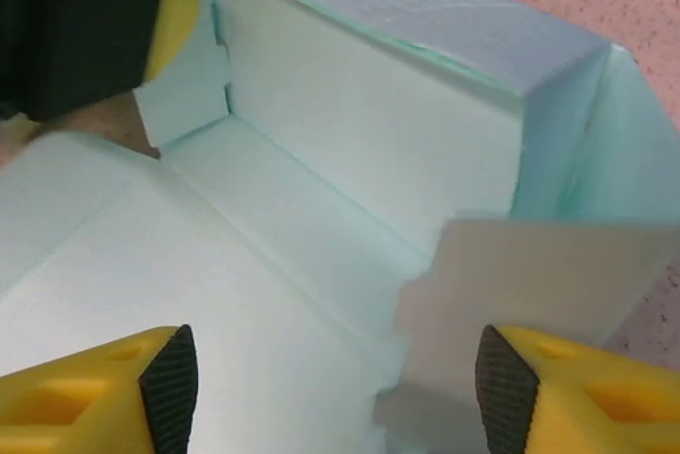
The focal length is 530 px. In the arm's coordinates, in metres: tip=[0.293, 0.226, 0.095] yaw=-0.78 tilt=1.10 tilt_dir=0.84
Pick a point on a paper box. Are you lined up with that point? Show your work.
Paper box: pixel (411, 160)
Going straight down, the gripper lands at: (366, 432)
Gap right in the picture ≈ 0.020 m
Gap up in the picture ≈ 0.071 m
Picture right, in the arm's axes = (cos(yaw), sin(yaw)) = (cos(-0.78), sin(-0.78)) = (0.711, -0.703)
Picture up, in the arm's axes = (-sin(yaw), cos(yaw)) = (0.703, 0.711)
Move = gap right × picture right + gap up × picture up = 0.020 × (0.711, -0.703) + 0.071 × (0.703, 0.711) = (0.064, 0.036) m
Goal = tip + move = (0.293, 0.226) + (0.064, 0.036) = (0.357, 0.262) m
Distance to move = √(0.064² + 0.036²) = 0.073 m
Lined up (within 0.02 m)? 0.073 ≥ 0.02, so no
